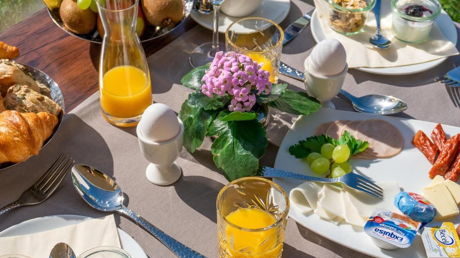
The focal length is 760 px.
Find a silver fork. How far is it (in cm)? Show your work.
Pixel: (343, 180)
Opposite edges: (259, 170), (383, 190)
Size in pixels = sqrt((383 - 259)**2 + (190 - 170)**2) = 126 px
True size ~ 14.0 cm
Distance from the camera = focal length * true size / size in pixels = 760 * 14.0 / 126 = 84.4 cm
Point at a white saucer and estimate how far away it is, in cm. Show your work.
Pixel: (397, 70)
Opposite edges: (314, 40), (455, 44)
Size in pixels = sqrt((455 - 314)**2 + (44 - 40)**2) = 141 px
True size ~ 19.4 cm
Distance from the camera = focal length * true size / size in pixels = 760 * 19.4 / 141 = 104.6 cm
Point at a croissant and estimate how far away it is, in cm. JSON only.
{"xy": [13, 138], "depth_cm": 85.3}
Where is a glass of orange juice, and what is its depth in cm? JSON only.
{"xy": [252, 226], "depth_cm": 79.8}
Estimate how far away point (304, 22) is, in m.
1.094
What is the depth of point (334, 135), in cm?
91.5
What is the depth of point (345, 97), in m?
0.986
